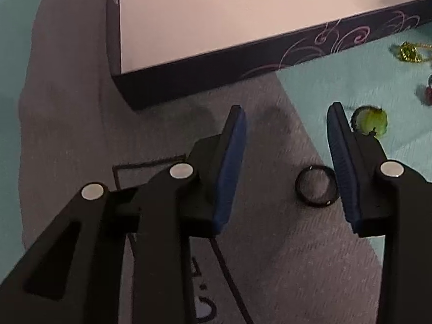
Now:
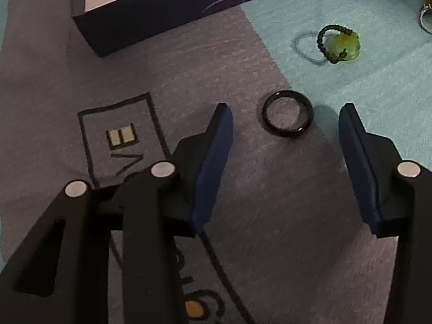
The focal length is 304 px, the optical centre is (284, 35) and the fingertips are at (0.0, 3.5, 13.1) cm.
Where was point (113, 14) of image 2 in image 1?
[150, 75]
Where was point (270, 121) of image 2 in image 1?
[301, 193]
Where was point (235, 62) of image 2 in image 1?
[270, 132]
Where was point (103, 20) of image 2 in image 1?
[140, 79]
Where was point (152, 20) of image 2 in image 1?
[189, 82]
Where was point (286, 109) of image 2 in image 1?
[316, 182]
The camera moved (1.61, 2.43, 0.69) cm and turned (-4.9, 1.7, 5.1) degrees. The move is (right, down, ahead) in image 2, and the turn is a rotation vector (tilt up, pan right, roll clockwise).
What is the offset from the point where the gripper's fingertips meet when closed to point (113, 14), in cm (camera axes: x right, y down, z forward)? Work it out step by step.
Same point in image 1: (150, 75)
Lens distortion: too large to triangulate
Depth by eye ≈ 13.0 cm
Right of the camera ≈ -8.3 cm
Down from the camera ≈ -1.0 cm
Offset = (right, down, depth) - fingertips = (-8.3, -1.0, 13.0) - (0.0, 3.5, 13.1) = (-8.3, -4.5, -0.1) cm
Would the fingertips close on that exact spot? no
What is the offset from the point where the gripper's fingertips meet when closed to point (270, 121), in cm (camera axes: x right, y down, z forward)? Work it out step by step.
Same point in image 1: (301, 193)
Lens distortion: too large to triangulate
Depth by eye ≈ 12.7 cm
Right of the camera = (x - centre x) × depth / focal length = (270 - 284) × 12.7 / 304 = -0.6 cm
Down from the camera = (y - centre y) × depth / focal length = (121 - 35) × 12.7 / 304 = 3.6 cm
Offset = (right, down, depth) - fingertips = (-0.6, 3.6, 12.7) - (0.0, 3.5, 13.1) = (-0.6, 0.1, -0.4) cm
Would the fingertips close on that exact spot? yes
